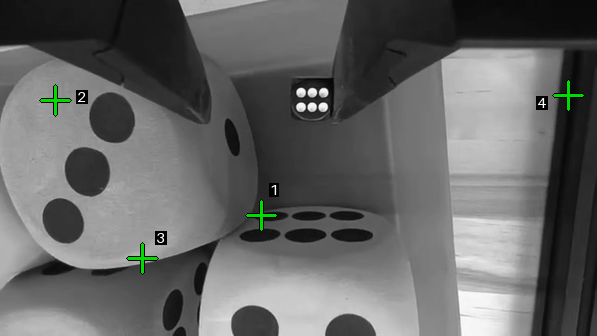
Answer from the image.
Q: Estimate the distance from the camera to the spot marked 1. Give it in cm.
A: approximately 16.0 centimetres
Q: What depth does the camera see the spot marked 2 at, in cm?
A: approximately 10.7 centimetres
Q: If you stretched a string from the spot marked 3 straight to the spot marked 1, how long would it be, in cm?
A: approximately 6.4 centimetres
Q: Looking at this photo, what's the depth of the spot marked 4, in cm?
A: approximately 15.2 centimetres
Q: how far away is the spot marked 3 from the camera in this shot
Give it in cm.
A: approximately 11.0 centimetres
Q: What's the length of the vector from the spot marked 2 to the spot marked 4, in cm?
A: approximately 23.0 centimetres
